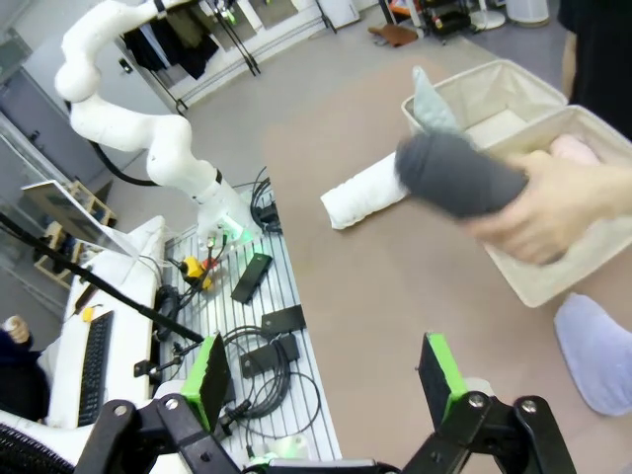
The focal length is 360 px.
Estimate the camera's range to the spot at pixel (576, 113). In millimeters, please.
483 mm
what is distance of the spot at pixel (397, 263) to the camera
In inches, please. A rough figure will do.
25 in
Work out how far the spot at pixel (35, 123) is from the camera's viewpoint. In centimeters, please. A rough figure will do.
321 cm
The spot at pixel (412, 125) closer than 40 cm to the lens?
no
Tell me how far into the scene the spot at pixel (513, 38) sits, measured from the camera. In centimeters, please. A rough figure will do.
231 cm
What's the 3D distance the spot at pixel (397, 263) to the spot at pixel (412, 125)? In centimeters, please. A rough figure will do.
27 cm
